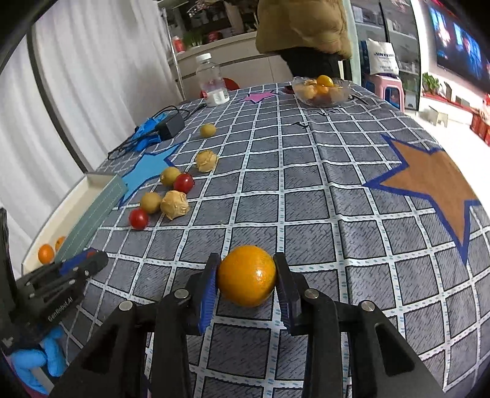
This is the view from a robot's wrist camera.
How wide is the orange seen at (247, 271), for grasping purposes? Just about 32 mm.
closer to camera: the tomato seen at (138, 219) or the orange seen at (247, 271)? Looks like the orange.
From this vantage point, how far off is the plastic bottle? The camera is 432 mm from the plastic bottle.
